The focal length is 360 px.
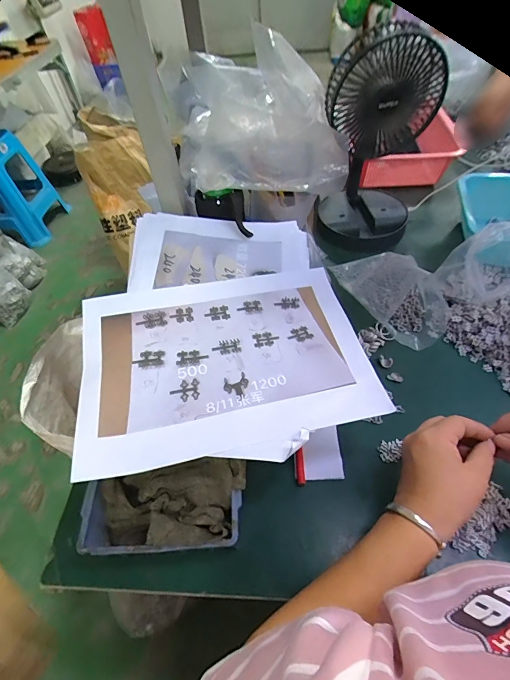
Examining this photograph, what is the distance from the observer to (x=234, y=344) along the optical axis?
397 millimetres

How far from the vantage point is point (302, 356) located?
0.381 metres

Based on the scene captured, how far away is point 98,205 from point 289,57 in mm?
951

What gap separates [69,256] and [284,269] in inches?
65.00

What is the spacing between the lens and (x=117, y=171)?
124.8cm

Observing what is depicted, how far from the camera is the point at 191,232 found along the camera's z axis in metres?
0.476

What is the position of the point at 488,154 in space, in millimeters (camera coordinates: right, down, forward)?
(401, -318, 612)

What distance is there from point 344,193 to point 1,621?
2.903 feet

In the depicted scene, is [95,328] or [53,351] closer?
[95,328]

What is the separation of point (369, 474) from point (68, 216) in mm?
2359

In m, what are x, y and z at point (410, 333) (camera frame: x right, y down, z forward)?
(0.216, -0.009, 0.496)

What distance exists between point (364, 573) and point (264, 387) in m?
0.174

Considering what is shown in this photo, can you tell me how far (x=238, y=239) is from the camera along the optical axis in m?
0.479

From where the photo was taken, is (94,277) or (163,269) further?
(94,277)

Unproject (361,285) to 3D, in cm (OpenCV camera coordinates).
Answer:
(16.5, -8.5, 55.4)

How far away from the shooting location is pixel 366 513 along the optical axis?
14.60 inches

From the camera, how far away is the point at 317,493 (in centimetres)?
38.7

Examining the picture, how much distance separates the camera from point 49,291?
1.751 meters

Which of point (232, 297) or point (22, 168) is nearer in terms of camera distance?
point (232, 297)

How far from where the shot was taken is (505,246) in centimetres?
45.4

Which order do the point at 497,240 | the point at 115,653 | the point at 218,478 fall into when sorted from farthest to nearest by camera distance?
the point at 115,653, the point at 497,240, the point at 218,478

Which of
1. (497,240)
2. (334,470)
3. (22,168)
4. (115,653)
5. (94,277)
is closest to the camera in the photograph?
(334,470)

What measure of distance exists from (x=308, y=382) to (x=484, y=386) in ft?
0.807
